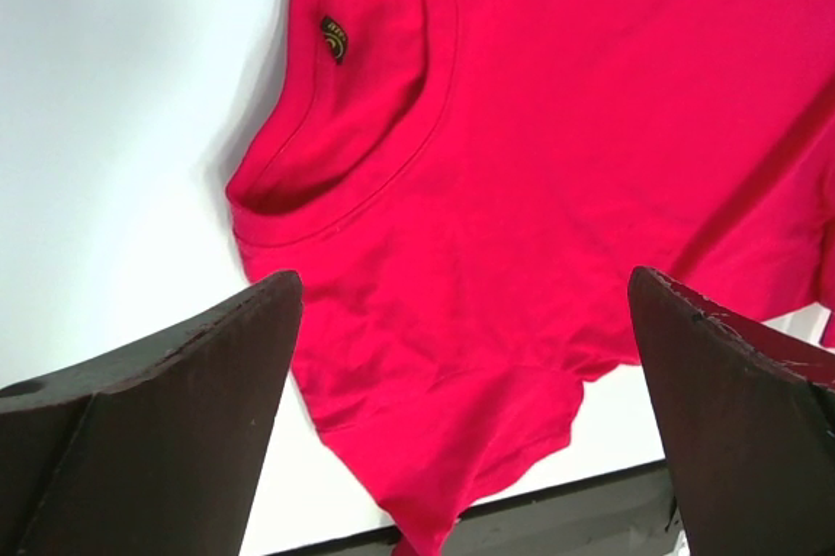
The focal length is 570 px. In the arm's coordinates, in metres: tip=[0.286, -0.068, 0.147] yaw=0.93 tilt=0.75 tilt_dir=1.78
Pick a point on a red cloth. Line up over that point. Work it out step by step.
Red cloth: pixel (614, 66)
Spot straight below the gripper: (309, 168)
Gap right in the picture ~ 0.186 m
Gap up in the picture ~ 0.035 m
Picture right, in the arm's axes = (cos(yaw), sin(yaw)) = (cos(0.93), sin(0.93)) = (0.598, 0.802)
Picture up, in the arm's axes = (-sin(yaw), cos(yaw)) = (-0.802, 0.598)
Move = gap right * picture right + gap up * picture up = 0.186 * (0.598, 0.802) + 0.035 * (-0.802, 0.598) = (0.083, 0.170) m
Goal = tip + move = (0.286, -0.068) + (0.083, 0.170) = (0.369, 0.102) m
Distance to move = sqrt(0.083**2 + 0.170**2) = 0.189 m
Lined up before the move (within 0.02 m)? 0.189 >= 0.02, so no
